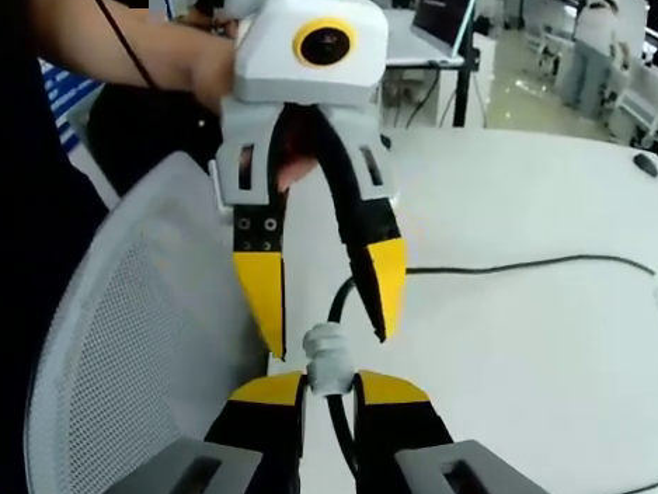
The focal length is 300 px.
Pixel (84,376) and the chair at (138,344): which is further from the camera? The chair at (138,344).
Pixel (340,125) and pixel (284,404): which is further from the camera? Pixel (340,125).
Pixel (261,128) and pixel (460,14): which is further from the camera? Pixel (460,14).
